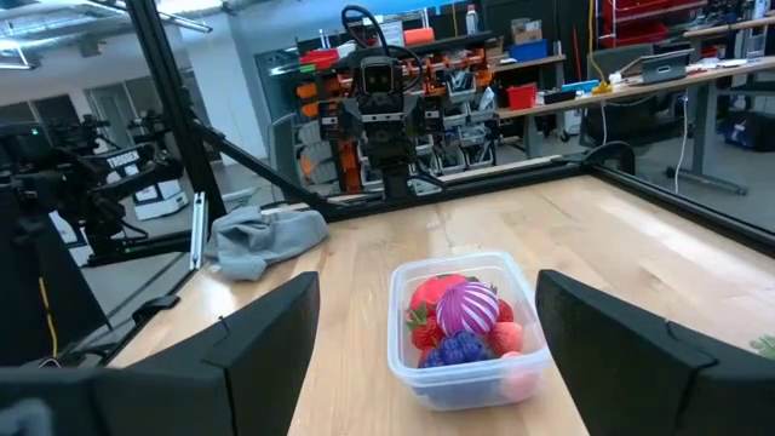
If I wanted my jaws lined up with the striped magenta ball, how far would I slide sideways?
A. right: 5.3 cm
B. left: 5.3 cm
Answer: A. right: 5.3 cm
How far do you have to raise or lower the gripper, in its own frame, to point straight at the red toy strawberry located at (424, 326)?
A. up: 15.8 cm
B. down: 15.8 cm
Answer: B. down: 15.8 cm
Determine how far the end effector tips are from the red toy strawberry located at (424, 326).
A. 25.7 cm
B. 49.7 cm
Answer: A. 25.7 cm
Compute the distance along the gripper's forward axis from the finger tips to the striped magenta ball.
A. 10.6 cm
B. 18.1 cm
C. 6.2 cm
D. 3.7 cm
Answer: B. 18.1 cm
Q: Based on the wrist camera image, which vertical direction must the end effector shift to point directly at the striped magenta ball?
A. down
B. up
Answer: A. down
